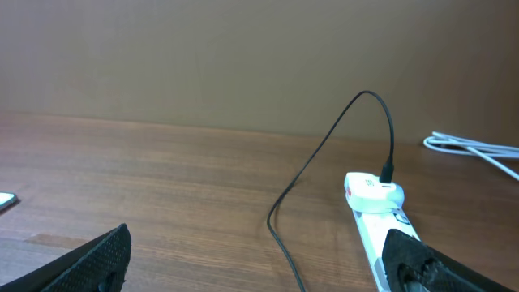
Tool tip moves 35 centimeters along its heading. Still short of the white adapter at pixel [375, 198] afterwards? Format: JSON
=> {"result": false}
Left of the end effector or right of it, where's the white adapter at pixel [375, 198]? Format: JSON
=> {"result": "right"}
